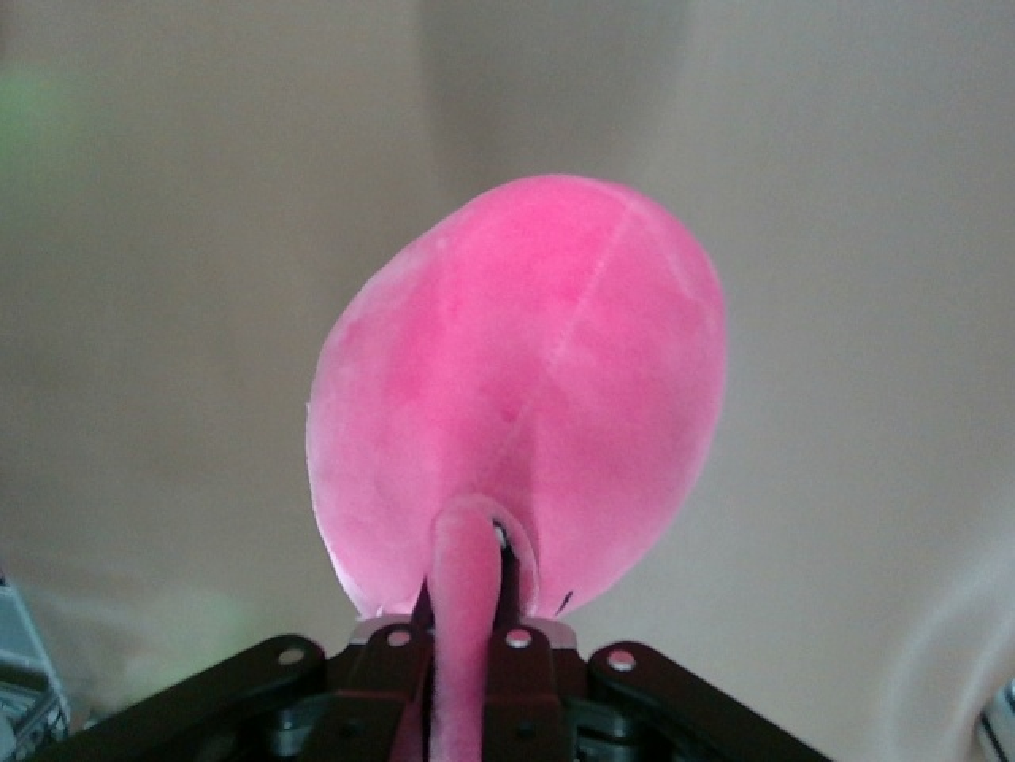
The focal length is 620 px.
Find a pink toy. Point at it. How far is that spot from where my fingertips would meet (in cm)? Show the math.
Where the fingertips would meet: at (473, 620), depth ≈ 16.4 cm
Pink toy: at (524, 373), depth ≈ 16.3 cm
Ahead = object depth − fingertip depth = 16.3 − 16.4 = -0.1 cm
Right of the fingertips ≈ 1.3 cm
Down from the fingertips ≈ -6.6 cm
Distance = √(ahead² + right² + down²) = √((-0.1)² + 1.3² + (-6.6)²) = 6.7 cm
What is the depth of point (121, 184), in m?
0.503
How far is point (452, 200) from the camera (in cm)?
44.8
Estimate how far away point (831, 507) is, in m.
0.506
